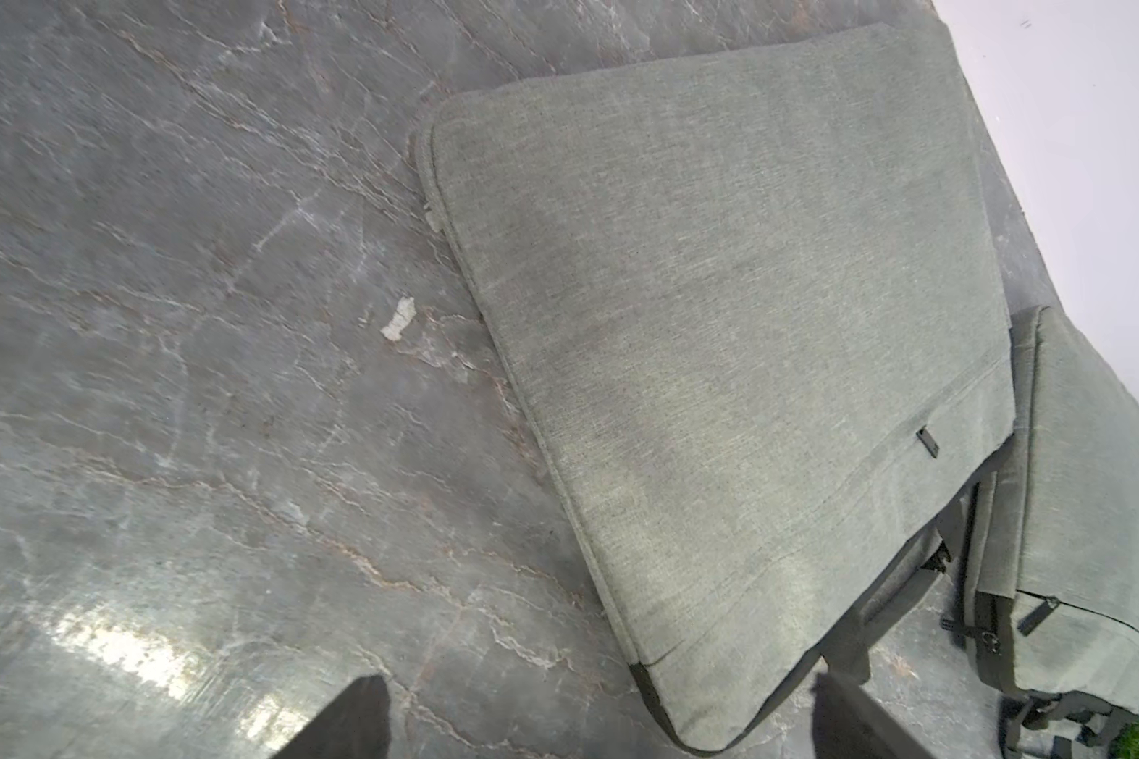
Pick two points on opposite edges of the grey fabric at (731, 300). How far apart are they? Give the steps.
True size: about 29.1 cm
Edge pixels: (676, 59), (811, 645)
Size in pixels = sqrt((811 - 676)^2 + (645 - 59)^2) = 601 px
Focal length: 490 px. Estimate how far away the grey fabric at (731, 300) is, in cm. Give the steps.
Distance = focal length * true size / size in pixels = 490 * 29.1 / 601 = 23.7 cm
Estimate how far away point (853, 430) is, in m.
0.269
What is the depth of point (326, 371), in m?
0.188
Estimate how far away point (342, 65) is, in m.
0.192
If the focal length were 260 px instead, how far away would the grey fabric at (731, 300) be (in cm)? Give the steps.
Distance = focal length * true size / size in pixels = 260 * 29.1 / 601 = 12.6 cm
